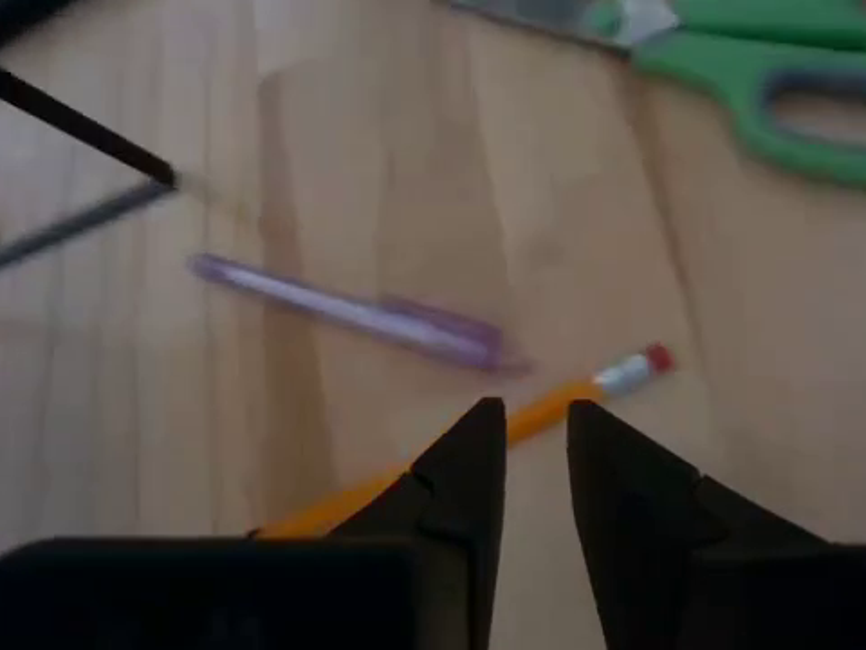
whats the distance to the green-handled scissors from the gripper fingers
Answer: ~117mm.
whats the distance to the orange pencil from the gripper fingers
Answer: ~45mm.
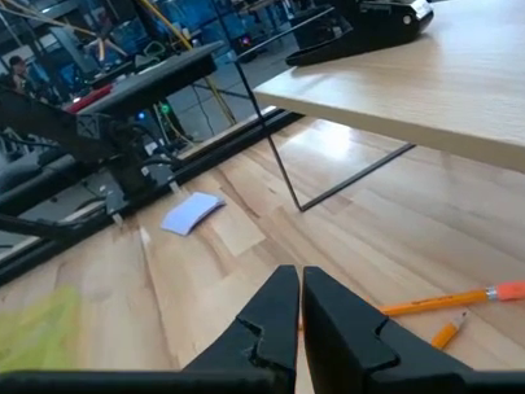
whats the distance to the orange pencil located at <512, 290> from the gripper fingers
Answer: ~225mm.
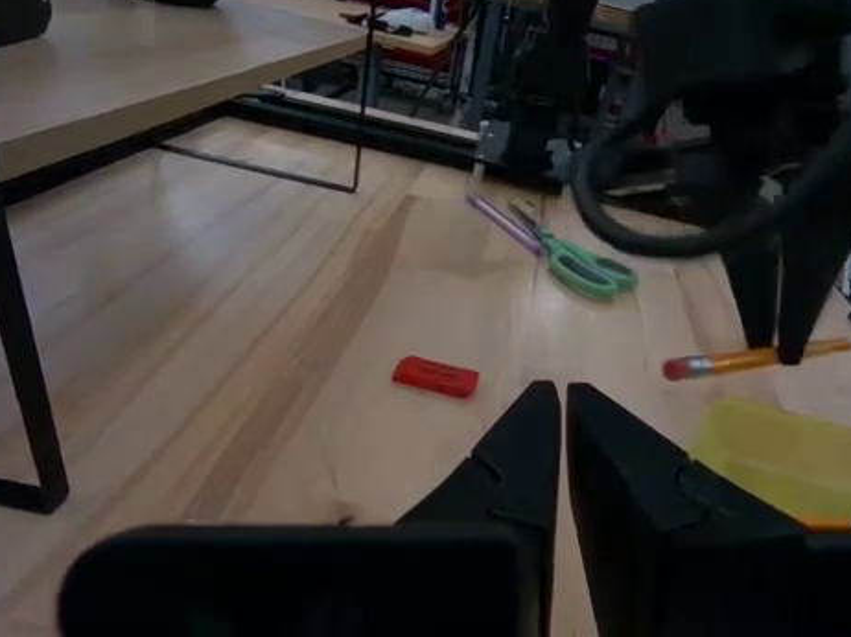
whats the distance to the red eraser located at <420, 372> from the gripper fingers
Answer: ~272mm.
